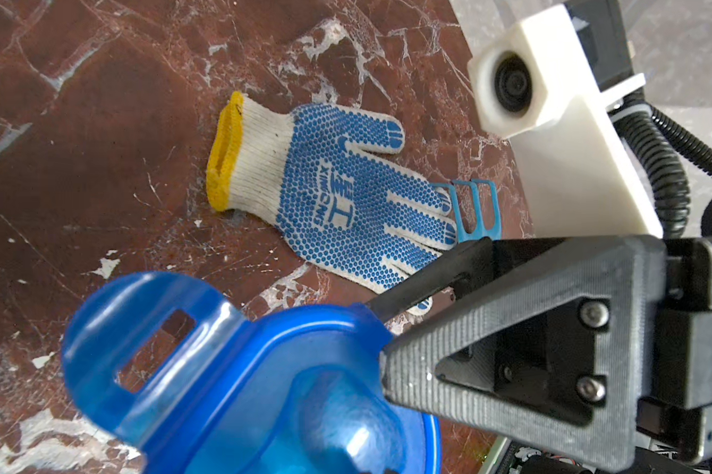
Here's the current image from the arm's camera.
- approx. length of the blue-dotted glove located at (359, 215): 218 mm
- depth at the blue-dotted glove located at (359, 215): 280 mm
